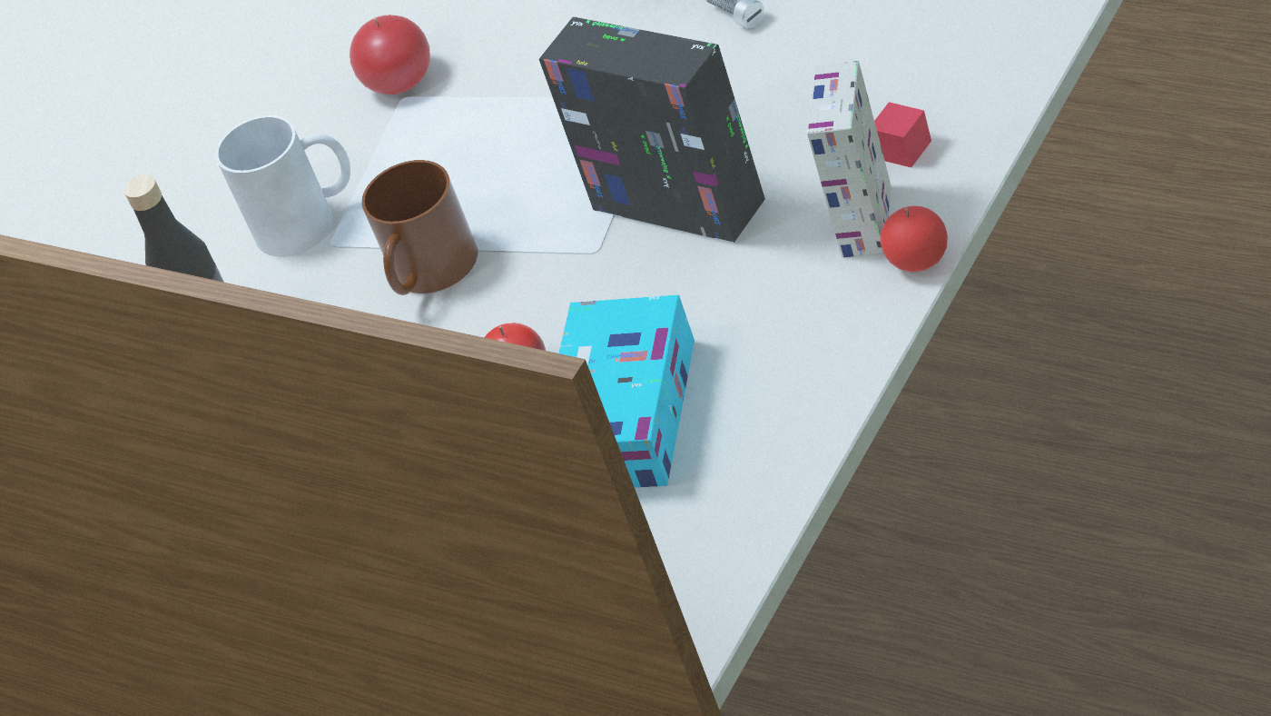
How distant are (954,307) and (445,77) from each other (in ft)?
3.630

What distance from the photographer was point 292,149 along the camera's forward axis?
277.3 centimetres

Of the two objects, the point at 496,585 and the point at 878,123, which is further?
the point at 878,123

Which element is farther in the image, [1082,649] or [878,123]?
[1082,649]

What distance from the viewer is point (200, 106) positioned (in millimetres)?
3044

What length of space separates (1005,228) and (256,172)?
4.808 ft

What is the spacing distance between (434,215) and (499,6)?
16.60 inches

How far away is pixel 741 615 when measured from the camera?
237.2 cm

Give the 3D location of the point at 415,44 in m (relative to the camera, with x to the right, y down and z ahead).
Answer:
(-0.224, -0.319, 2.927)

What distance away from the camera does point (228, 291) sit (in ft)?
7.169

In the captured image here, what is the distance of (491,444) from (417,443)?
7.9cm

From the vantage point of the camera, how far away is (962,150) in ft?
8.844

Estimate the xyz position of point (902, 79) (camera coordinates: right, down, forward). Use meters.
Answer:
(0.259, -0.269, 2.787)

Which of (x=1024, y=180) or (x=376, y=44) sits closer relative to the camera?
(x=376, y=44)

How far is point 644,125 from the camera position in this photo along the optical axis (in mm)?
2623

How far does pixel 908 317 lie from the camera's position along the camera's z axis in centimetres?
256.1

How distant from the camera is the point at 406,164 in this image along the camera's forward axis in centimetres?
273.9

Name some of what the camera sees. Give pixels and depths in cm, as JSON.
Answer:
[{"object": "box", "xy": [849, 158], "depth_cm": 254.4}]
